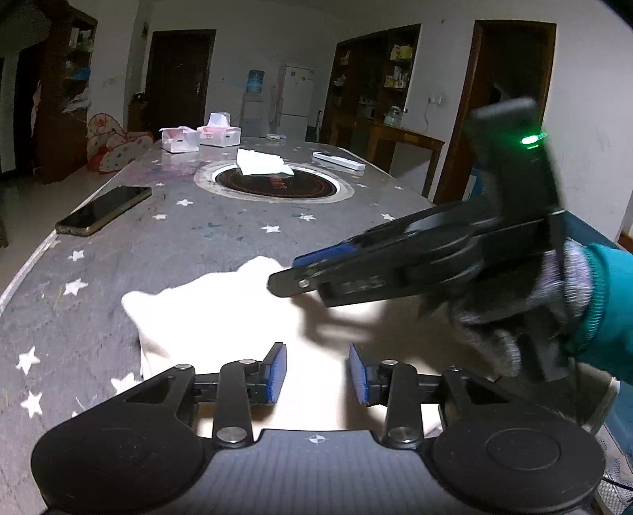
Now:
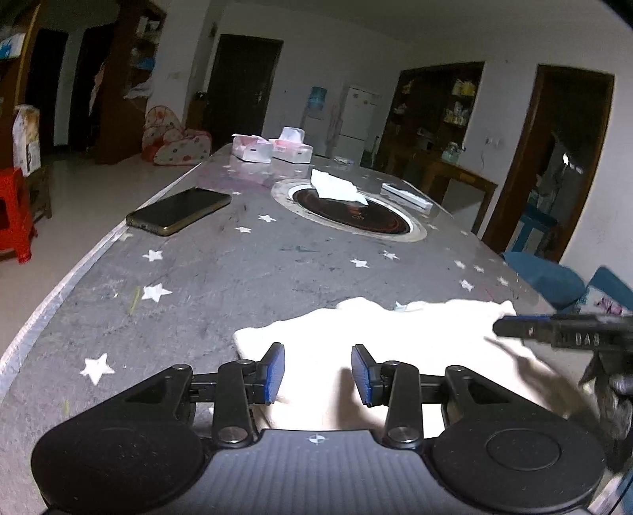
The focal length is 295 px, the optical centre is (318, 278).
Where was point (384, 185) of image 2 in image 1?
[315, 154]
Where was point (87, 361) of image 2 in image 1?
[20, 356]
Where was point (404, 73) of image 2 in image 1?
[340, 45]
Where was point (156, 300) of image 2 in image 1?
[75, 293]
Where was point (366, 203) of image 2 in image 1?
[292, 173]
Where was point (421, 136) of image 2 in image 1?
[364, 104]
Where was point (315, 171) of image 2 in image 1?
[241, 151]
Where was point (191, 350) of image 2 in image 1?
[99, 332]
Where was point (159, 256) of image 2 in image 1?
[81, 255]
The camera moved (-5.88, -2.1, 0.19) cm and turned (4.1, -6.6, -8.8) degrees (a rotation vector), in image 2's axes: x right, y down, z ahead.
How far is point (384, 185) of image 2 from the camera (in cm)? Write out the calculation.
Match in image 1: (315, 154)
Lens distortion: too large to triangulate
Depth: about 82.1 cm
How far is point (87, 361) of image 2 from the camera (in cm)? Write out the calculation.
Match in image 1: (20, 356)
Lens distortion: too large to triangulate
Depth: about 14.6 cm
